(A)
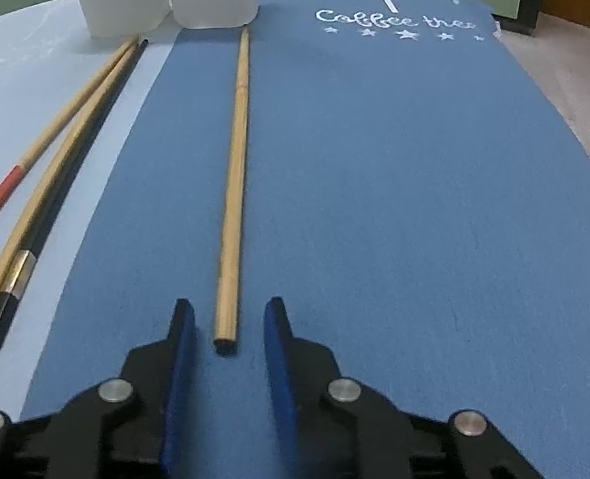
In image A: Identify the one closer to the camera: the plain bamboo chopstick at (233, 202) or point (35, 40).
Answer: plain bamboo chopstick at (233, 202)
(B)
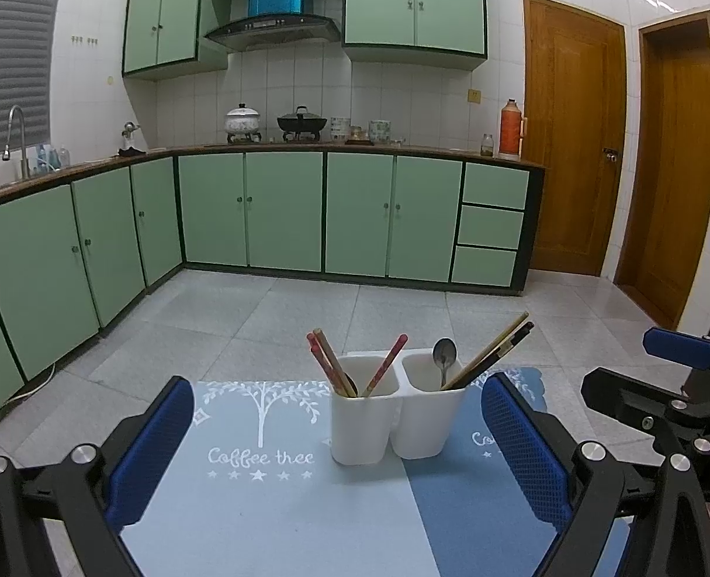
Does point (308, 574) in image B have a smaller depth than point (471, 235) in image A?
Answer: no
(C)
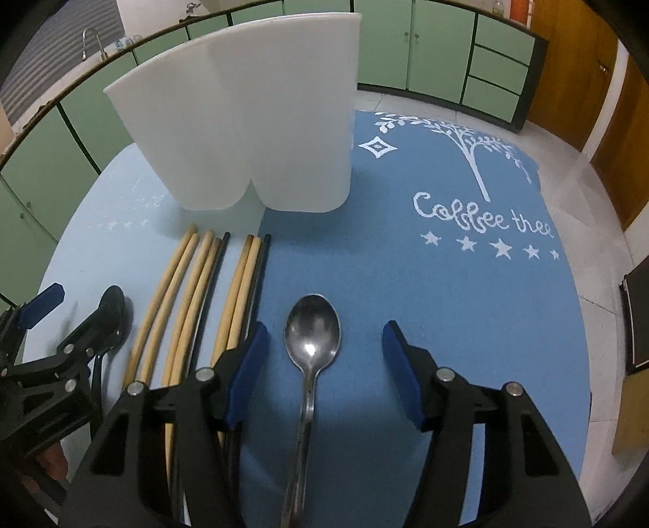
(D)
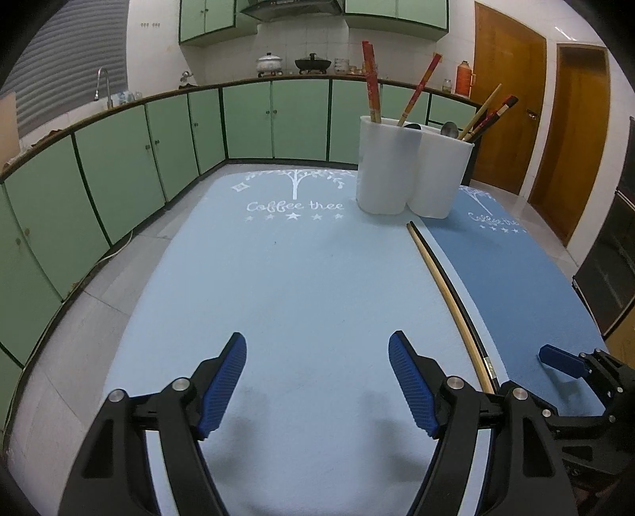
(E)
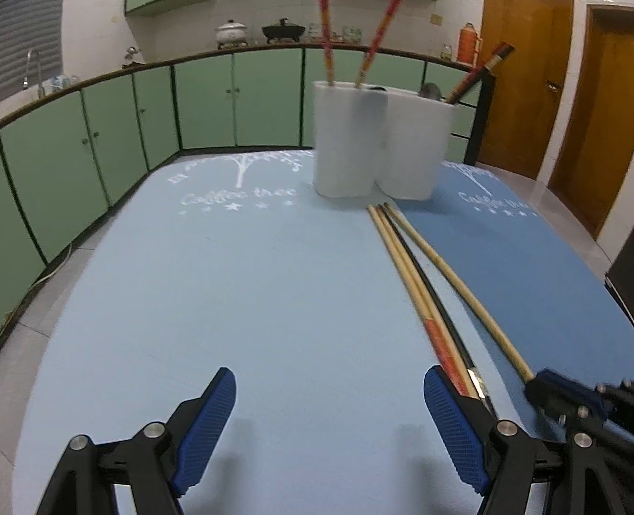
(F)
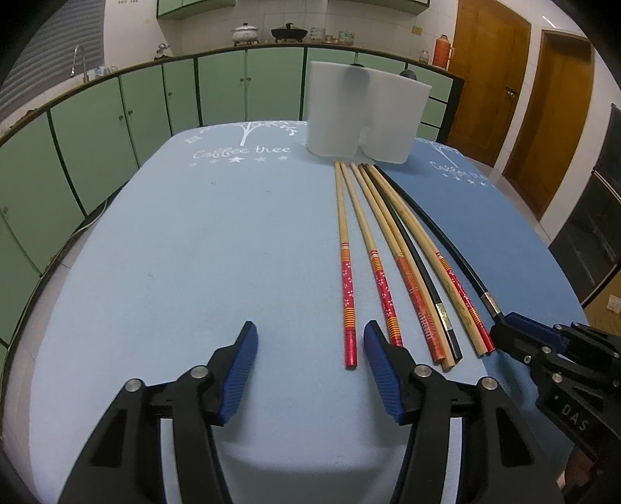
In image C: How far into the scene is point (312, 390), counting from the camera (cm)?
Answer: 10.8
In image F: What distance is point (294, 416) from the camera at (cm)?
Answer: 9.8
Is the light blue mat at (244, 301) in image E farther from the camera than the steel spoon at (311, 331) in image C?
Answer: yes
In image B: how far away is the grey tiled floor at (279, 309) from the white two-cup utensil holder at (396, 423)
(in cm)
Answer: 147.8
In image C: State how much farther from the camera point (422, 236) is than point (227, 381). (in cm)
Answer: 7.7
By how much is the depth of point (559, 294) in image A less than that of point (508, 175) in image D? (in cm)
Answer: 182.5
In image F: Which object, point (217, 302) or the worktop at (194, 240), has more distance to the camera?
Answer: worktop at (194, 240)
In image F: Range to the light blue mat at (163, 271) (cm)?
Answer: 14.7
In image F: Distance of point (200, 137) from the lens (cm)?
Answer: 31.8
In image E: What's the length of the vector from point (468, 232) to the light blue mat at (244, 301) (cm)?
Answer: 23.6
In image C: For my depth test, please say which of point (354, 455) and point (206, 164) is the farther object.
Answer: point (206, 164)
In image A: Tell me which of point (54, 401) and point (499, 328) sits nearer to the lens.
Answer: point (54, 401)
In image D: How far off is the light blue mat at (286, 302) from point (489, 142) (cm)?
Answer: 271.6
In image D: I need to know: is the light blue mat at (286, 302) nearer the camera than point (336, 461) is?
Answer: no
